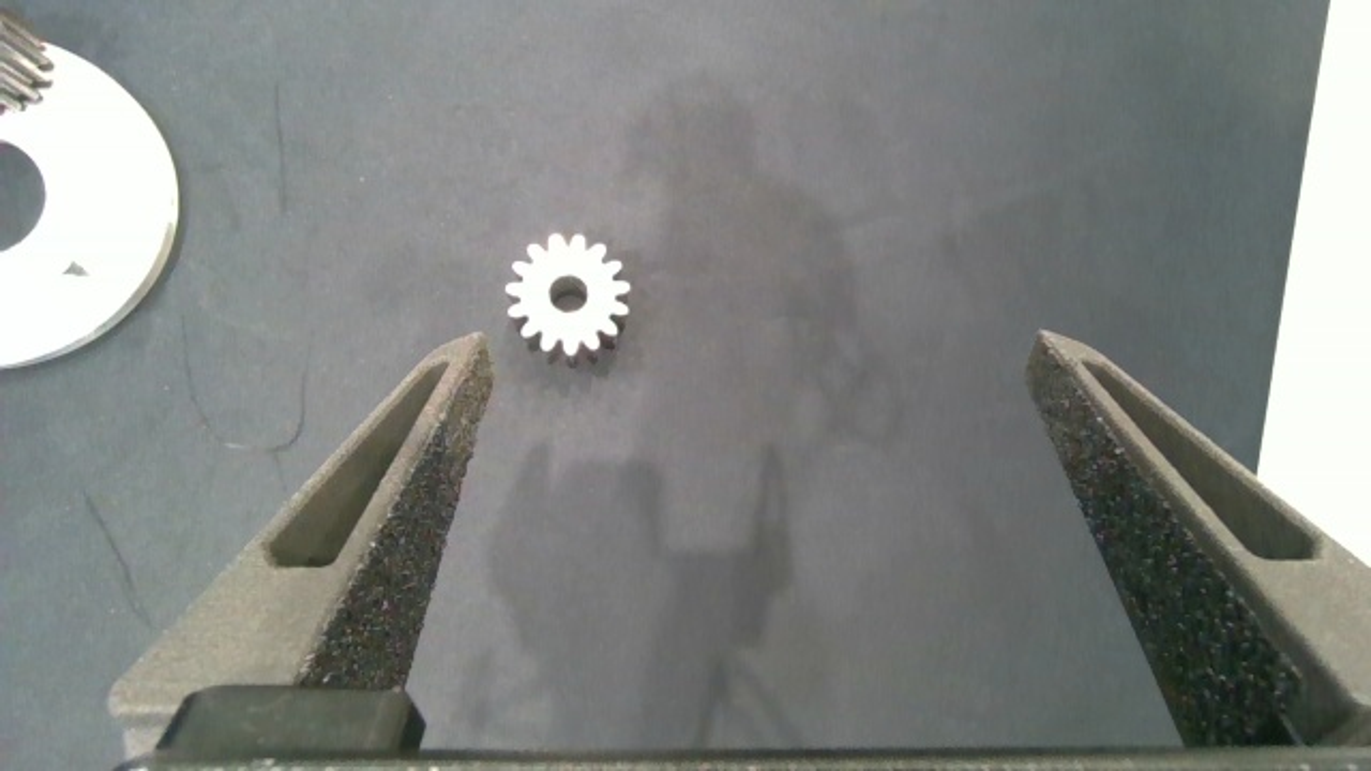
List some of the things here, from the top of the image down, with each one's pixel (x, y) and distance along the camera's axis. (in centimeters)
- white disc with hole: [103, 234]; 28.7 cm
- small white gear: [566, 296]; 31.0 cm

